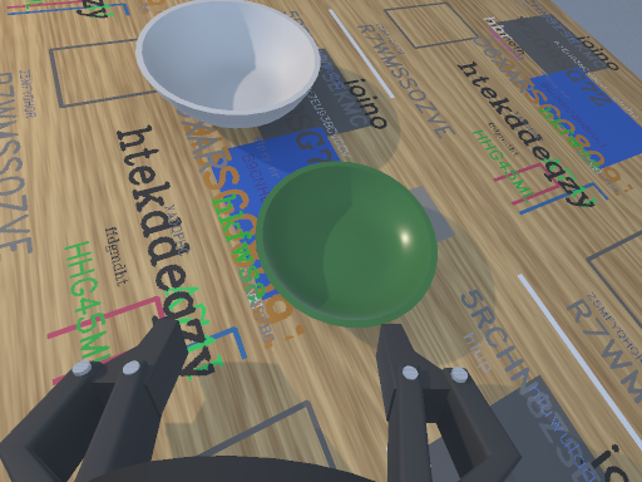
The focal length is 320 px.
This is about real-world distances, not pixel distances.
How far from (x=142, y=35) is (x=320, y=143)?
10.8 centimetres

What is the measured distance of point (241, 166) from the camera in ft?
0.590

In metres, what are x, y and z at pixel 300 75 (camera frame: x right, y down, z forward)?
(-0.012, -0.099, 0.195)

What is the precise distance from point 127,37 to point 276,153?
0.436ft

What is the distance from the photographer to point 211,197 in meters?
0.168

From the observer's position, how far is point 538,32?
29.1 centimetres

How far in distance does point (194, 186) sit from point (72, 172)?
6.0 cm

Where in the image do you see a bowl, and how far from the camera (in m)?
(346, 244), 0.163 m

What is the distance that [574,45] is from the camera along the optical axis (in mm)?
290

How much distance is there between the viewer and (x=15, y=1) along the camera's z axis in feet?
0.694

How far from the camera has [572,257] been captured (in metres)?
0.185

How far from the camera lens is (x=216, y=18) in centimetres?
19.8

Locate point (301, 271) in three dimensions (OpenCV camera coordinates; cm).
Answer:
(-0.9, 1.4, 15.2)

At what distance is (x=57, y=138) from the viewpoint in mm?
171

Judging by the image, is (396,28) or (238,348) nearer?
(238,348)

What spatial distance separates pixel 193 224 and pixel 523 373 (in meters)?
0.172

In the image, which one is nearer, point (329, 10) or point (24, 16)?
point (24, 16)

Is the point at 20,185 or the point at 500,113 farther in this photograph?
the point at 500,113
